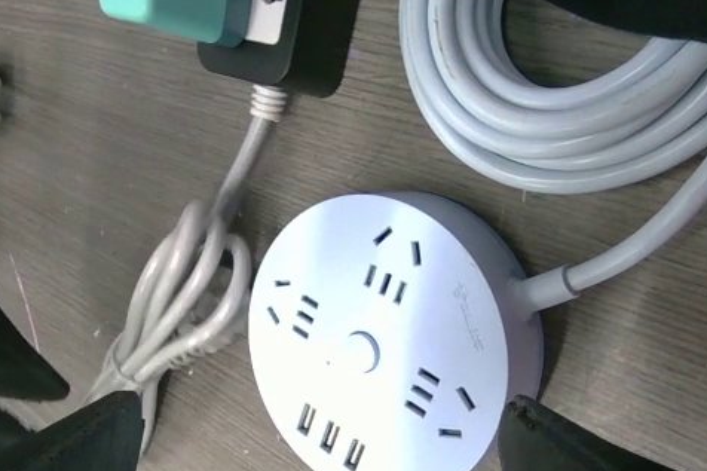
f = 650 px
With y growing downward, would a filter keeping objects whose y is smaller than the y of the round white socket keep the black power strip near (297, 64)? yes
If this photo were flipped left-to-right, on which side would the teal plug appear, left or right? right
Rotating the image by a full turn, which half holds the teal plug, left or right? left
